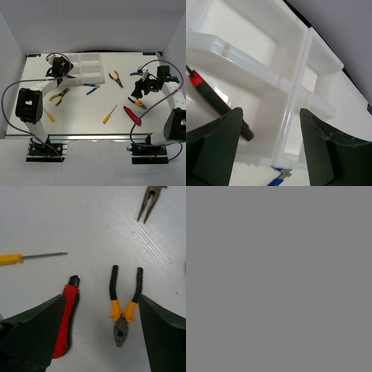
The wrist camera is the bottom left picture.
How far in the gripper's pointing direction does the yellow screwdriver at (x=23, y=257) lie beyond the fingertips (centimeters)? Close to 14.3 cm.
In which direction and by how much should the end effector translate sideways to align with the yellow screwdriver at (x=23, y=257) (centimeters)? Probably 16.3 cm left.
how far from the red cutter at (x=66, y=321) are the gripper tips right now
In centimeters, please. 15.5 cm away.
